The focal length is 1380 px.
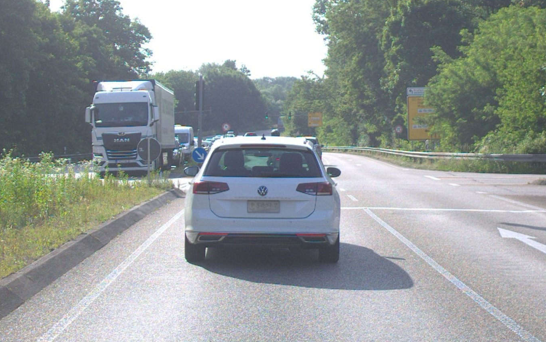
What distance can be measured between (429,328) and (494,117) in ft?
220

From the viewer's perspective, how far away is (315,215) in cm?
1443

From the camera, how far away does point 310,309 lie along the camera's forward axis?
12032 millimetres

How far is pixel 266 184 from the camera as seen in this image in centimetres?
1443

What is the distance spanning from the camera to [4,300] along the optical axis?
11.3m

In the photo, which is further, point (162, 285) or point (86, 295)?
point (162, 285)

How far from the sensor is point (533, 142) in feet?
195

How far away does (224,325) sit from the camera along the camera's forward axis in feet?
35.9

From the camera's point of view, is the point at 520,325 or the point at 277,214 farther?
the point at 277,214

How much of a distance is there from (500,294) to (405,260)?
3396 mm

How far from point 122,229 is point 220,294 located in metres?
7.11

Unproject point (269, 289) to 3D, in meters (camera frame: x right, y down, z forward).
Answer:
(-0.03, 1.15, 13.43)

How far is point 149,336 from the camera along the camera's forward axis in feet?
34.2

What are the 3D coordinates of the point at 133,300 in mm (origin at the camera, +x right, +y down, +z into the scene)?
(-1259, 1164, 12452)

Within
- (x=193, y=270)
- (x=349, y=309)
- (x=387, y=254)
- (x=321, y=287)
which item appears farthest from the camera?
(x=387, y=254)

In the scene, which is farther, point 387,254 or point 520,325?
point 387,254

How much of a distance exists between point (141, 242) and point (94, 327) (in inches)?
314

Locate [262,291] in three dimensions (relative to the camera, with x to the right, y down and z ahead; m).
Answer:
(-0.10, 1.15, 13.31)

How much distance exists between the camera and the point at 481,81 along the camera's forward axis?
3079 inches

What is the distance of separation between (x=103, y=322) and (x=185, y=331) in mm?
783

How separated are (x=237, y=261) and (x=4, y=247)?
10.3ft

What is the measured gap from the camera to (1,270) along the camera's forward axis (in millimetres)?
13295

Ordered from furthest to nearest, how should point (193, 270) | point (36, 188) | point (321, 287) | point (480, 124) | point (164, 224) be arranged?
point (480, 124)
point (164, 224)
point (36, 188)
point (193, 270)
point (321, 287)
